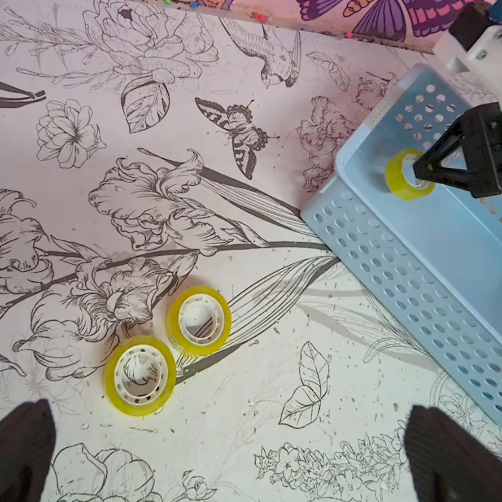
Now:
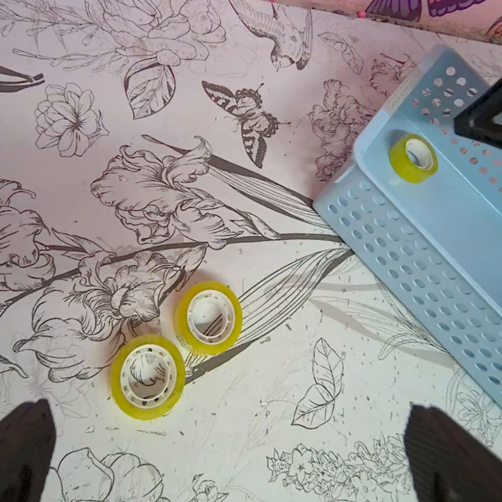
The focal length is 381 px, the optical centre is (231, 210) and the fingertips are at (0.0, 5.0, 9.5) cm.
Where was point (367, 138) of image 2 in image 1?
[348, 151]
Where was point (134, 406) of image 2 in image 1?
[127, 403]
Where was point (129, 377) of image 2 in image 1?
[122, 377]
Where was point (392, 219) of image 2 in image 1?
[373, 227]
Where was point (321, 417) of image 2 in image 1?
[307, 417]
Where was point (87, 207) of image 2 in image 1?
[84, 216]
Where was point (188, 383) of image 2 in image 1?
[179, 382]
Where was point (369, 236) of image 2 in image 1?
[353, 244]
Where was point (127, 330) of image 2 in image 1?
[121, 332]
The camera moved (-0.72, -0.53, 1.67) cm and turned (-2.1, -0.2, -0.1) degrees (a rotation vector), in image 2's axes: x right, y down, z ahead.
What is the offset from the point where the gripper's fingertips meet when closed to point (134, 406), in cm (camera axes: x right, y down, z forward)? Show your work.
Match in image 1: (127, 403)
Lens distortion: small
With the camera's turn undone = (127, 403) rotated by (2.1, 0.2, 0.1) degrees = (130, 385)
Shift in y = 385 - 406 = -21 px
Pixels from centre = 385 - 210 = 175 px
Depth = (focal length * move down - pixels from centre * move ahead) / shift = (381 * (-0.53) - 175 * 1.67) / (-21) = (-201.93 - 292.25) / (-21) = -494.18 / (-21) = 23.5 cm
Right of the camera ≈ -6.0 cm
Down from the camera ≈ 11.3 cm
Offset = (right, down, depth) - fingertips = (-6.0, 11.3, 23.5) - (0.0, 5.0, 9.5) = (-6.0, 6.3, 14.0) cm
Is that point where the fingertips would close? no
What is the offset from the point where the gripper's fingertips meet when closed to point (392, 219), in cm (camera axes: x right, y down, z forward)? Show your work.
Match in image 1: (373, 227)
Lens distortion: small
With the camera's turn undone = (373, 227) rotated by (2.1, 0.2, 0.1) degrees = (374, 213)
Shift in x = 374 - 392 = -18 px
Pixels from centre = 374 - 231 = 143 px
Depth = (focal length * move right - pixels from centre * move ahead) / shift = (381 * (-0.72) - 143 * 1.67) / (-18) = (-274.32 - 238.81) / (-18) = -513.13 / (-18) = 28.5 cm
Right of the camera = (x - centre x) * depth / focal length = (392 - 231) * 28.5 / 381 = 12.0 cm
Down from the camera = (y - centre y) * depth / focal length = (219 - 210) * 28.5 / 381 = 0.7 cm
Offset = (right, down, depth) - fingertips = (12.0, 0.7, 28.5) - (0.0, 5.0, 9.5) = (12.0, -4.3, 19.0) cm
Is that point where the fingertips would close? no
